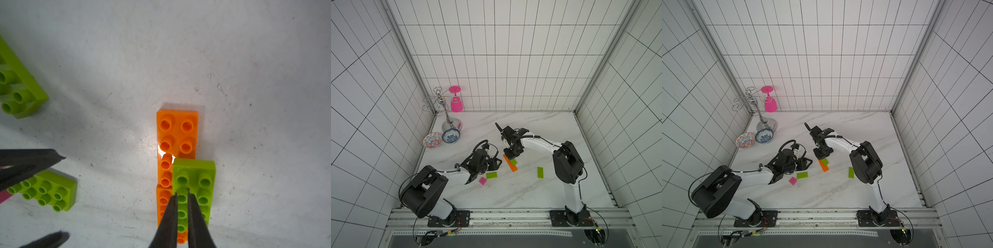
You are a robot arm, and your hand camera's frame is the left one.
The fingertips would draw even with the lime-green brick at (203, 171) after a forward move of 1.4 centimetres.
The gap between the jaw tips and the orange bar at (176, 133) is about 4.6 centimetres.
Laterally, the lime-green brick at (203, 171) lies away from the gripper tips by 1.4 centimetres right.
